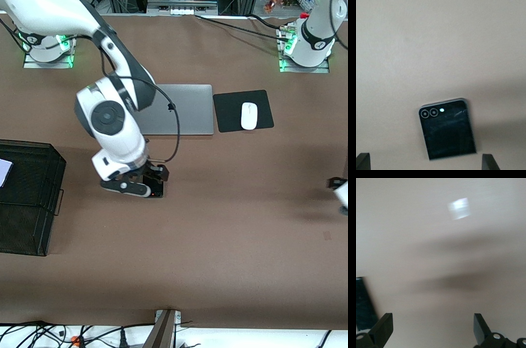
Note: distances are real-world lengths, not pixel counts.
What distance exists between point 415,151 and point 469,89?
5.08 inches

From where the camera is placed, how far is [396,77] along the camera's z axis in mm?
300

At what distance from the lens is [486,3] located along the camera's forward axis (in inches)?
10.78

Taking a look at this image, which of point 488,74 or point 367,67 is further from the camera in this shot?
point 367,67

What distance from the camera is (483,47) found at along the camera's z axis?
280 mm

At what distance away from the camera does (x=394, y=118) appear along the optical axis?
0.306 meters

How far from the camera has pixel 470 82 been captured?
0.942 feet

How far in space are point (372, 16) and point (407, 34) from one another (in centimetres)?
5.8

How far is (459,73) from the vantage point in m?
0.288

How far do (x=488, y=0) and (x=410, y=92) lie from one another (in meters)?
0.172

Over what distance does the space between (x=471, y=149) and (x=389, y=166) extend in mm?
138

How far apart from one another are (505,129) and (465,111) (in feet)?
0.213

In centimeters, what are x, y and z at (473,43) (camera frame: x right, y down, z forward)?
(4.6, -5.9, 28.1)

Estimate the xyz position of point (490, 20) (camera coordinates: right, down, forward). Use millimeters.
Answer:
(70, -89, 275)

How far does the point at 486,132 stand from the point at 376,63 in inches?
7.73

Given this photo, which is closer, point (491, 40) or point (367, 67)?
point (491, 40)

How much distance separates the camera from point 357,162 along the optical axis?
0.131 metres

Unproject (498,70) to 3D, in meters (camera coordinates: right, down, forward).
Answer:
(0.082, -0.021, 0.281)

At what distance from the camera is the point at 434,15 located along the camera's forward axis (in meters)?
0.284

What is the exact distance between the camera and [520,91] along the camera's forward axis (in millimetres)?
280
